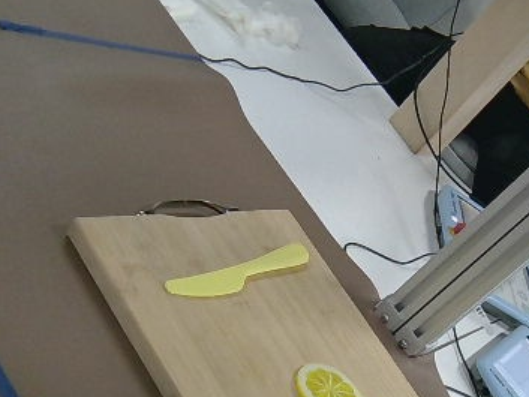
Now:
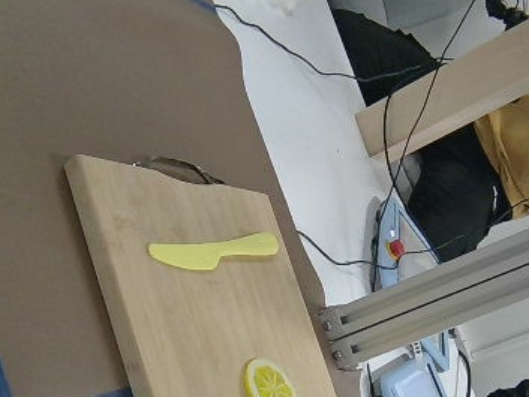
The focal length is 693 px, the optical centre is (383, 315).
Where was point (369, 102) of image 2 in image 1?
[399, 102]
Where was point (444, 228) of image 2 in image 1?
hidden
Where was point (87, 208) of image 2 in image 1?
[95, 264]
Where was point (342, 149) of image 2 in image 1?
[382, 154]
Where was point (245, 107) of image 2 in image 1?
[250, 136]
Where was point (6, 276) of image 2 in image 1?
[26, 343]
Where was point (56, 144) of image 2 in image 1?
[56, 216]
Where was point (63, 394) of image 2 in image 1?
out of view
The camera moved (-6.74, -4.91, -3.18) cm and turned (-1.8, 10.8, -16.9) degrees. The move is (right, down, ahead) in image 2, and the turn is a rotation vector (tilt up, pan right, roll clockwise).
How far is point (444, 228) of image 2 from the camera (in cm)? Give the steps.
Same point in image 1: hidden, so can't triangulate
Estimated depth ≈ 155.6 cm
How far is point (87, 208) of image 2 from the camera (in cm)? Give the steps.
Same point in image 1: (95, 264)
Lens distortion: small
Corrected for the turn = (95, 264) rotated by (1.8, -10.8, 16.9) degrees = (-38, 125)
Disparity in x = -38 − 87 = -125 px
Pixels from centre = -38 − 383 = -421 px
Depth = (focal length × move right − pixels from centre × move ahead) / disparity = (693 × (-6.74) − (-421) × (-3.18)) / (-125) = (-4670.82 − 1338.78) / (-125) = -6009.6 / (-125) = 48.1 cm
